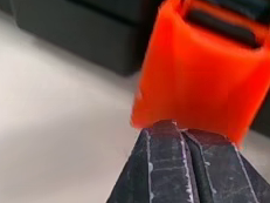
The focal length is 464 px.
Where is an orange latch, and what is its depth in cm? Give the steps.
Position in the image: (210, 69)
Opposite edges: (145, 53), (267, 90)
Apparent span = sqrt((267 - 145)^2 + (90 - 53)^2) = 127 px
True span ≈ 2.9 cm
Distance from the camera = focal length * true span / apparent span = 464 * 2.9 / 127 = 10.6 cm
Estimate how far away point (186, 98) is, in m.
0.107
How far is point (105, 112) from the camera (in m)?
0.140
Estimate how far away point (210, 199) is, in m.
0.068
